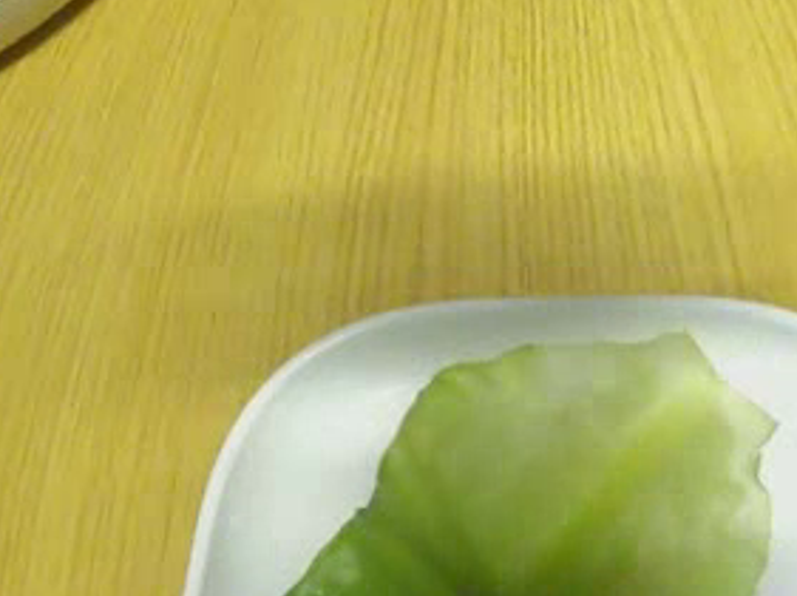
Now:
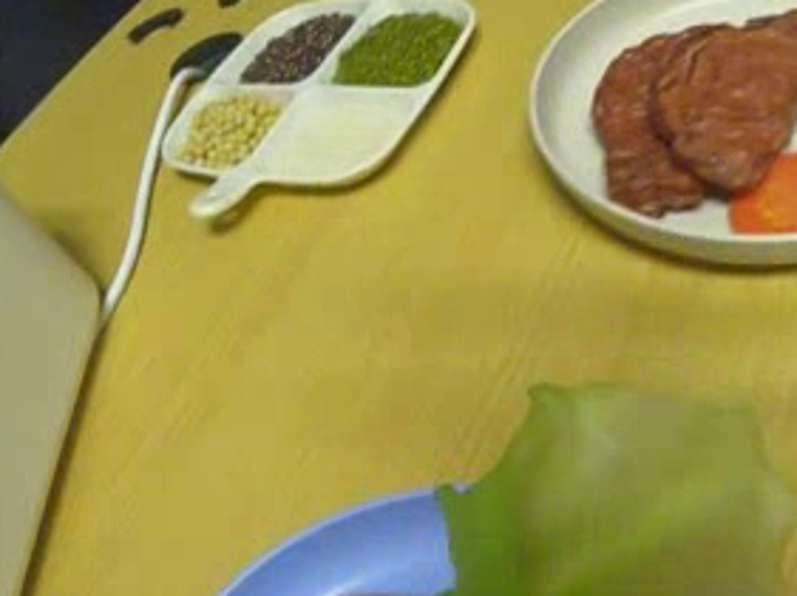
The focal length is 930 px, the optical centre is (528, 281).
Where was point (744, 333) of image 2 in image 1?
out of view
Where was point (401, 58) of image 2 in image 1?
out of view
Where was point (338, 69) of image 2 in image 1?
out of view
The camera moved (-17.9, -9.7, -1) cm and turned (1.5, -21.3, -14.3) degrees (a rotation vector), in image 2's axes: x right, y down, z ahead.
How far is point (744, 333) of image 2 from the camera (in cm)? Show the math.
Match in image 1: out of view, so can't triangulate
Depth by eye ≈ 33.6 cm
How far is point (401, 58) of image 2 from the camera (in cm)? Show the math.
Match in image 1: out of view, so can't triangulate
Depth by eye ≈ 48.3 cm
